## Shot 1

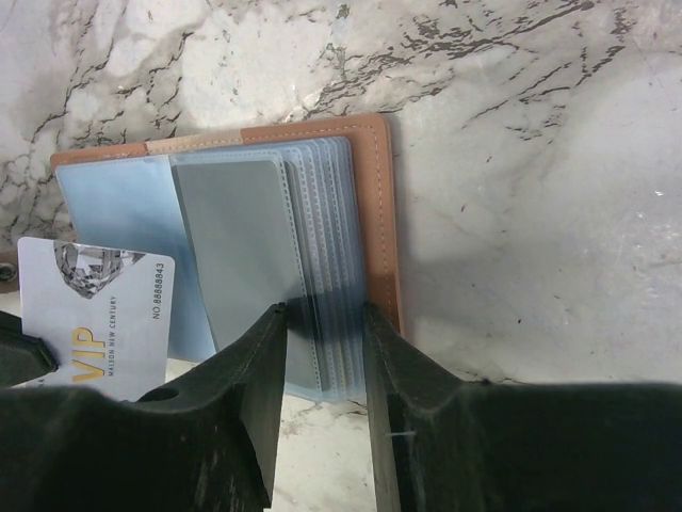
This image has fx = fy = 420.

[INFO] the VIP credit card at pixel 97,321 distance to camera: 6.7 inches
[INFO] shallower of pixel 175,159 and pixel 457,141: pixel 457,141
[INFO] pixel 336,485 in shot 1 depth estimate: 8.1 inches
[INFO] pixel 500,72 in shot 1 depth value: 4.5 inches
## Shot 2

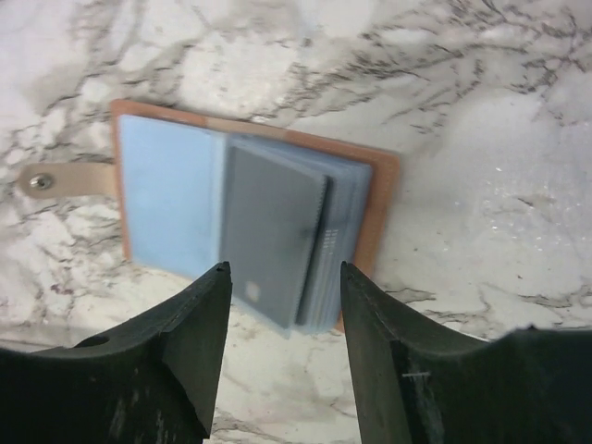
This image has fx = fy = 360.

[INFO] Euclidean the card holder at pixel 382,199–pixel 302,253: 1.9 inches
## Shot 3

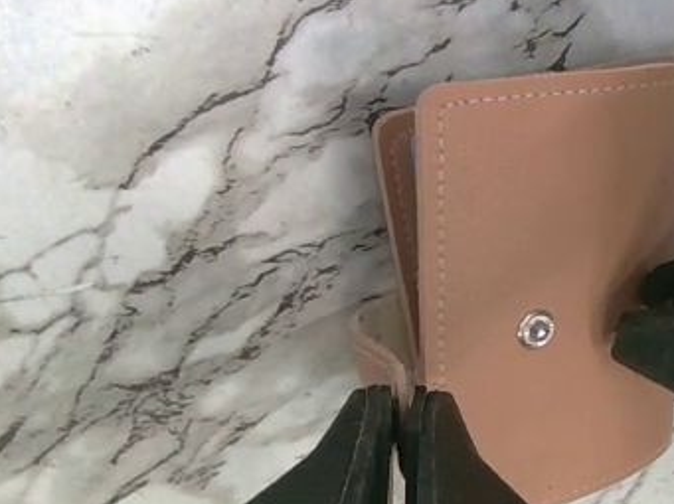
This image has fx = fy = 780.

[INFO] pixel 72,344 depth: 6.6 inches
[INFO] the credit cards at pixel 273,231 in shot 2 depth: 7.1 inches
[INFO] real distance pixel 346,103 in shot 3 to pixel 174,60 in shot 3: 1.4 inches
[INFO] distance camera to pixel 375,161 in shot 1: 5.3 inches
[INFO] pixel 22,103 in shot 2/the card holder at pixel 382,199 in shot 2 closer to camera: the card holder at pixel 382,199 in shot 2
